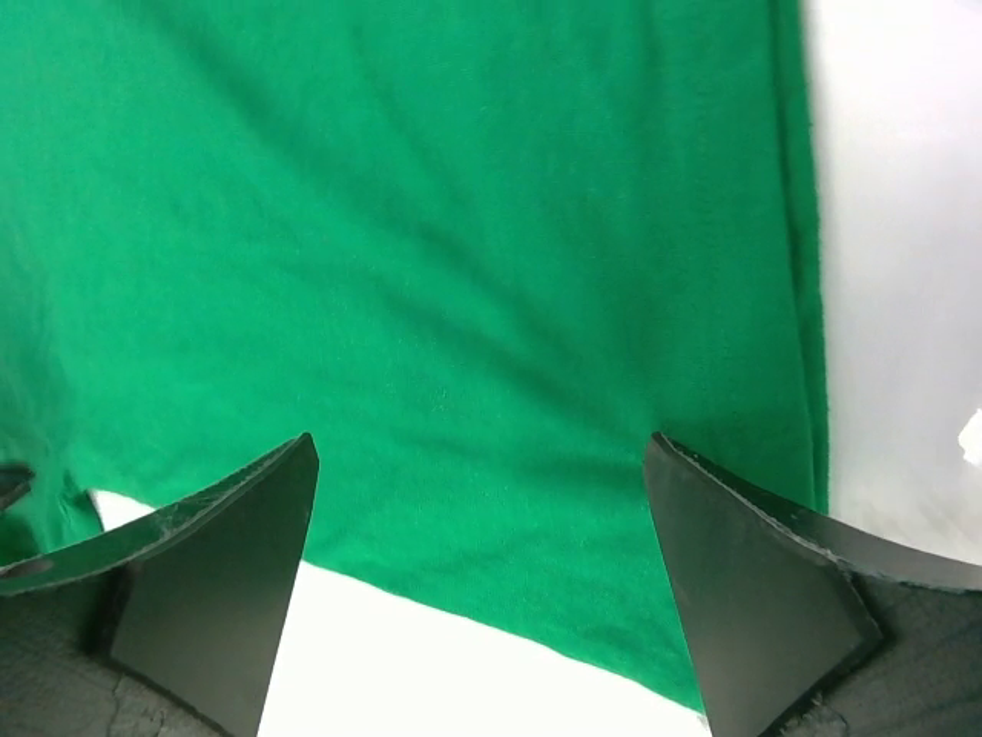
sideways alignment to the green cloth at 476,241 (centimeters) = left: 0.1
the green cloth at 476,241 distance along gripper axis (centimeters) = 5.4
